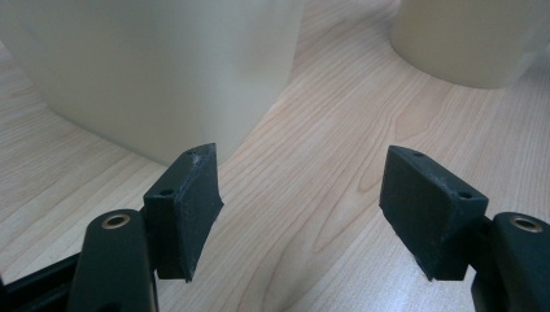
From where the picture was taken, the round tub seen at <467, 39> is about 0.232 meters away.
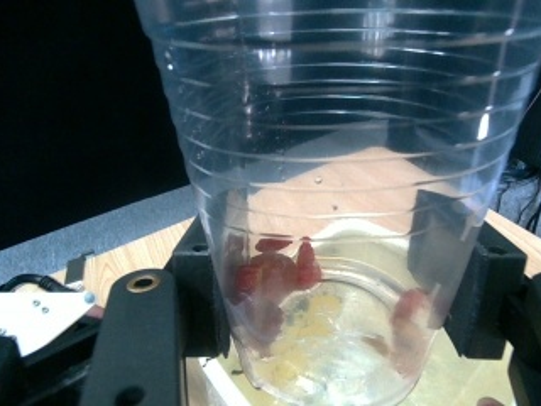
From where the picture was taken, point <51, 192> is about 1.158 meters away.
